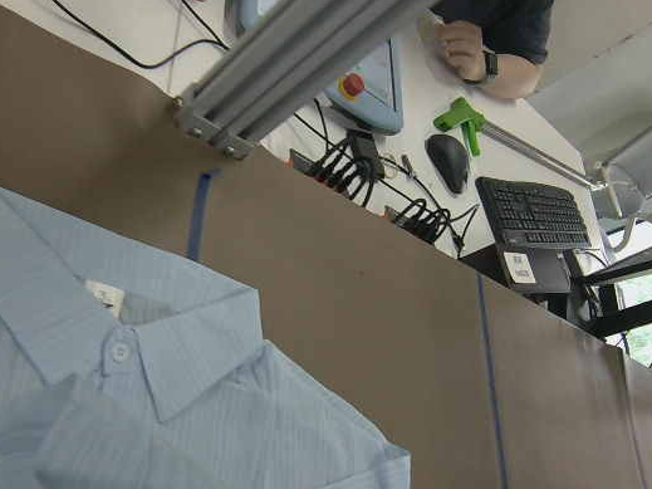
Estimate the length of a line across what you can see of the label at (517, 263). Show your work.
Actual size ≈ 5.1 cm
Opposite edges: (514, 252), (524, 283)
Apparent size = sqrt((524 - 514)^2 + (283 - 252)^2) = 33 px
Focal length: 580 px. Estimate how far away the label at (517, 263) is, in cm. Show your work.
Distance from the camera = focal length * actual size / apparent size = 580 * 5.1 / 33 = 89.6 cm
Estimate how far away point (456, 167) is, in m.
0.980
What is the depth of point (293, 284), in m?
0.496
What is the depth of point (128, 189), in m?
0.412
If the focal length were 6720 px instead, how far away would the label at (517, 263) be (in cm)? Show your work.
Distance from the camera = focal length * actual size / apparent size = 6720 * 5.1 / 33 = 1038.5 cm
